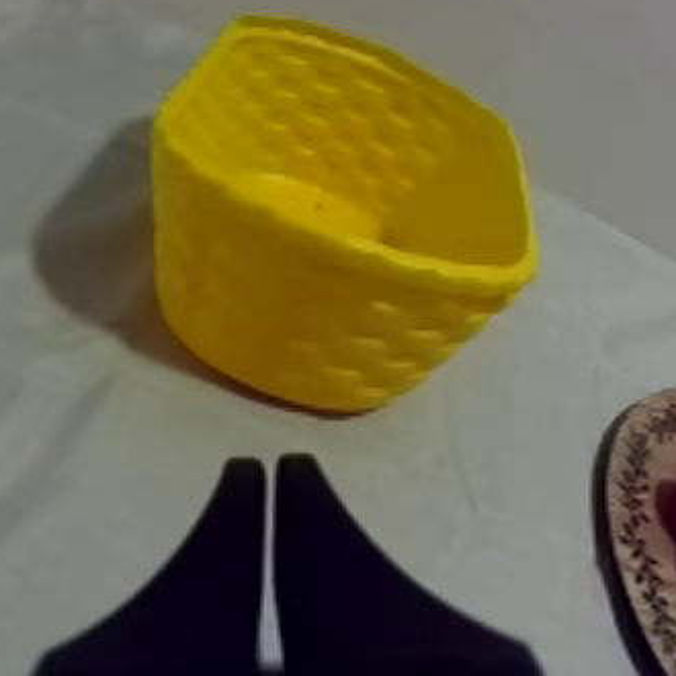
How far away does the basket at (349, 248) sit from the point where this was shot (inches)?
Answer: Approximately 13.0 inches.
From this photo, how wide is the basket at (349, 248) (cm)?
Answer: Approximately 17.6 centimeters.
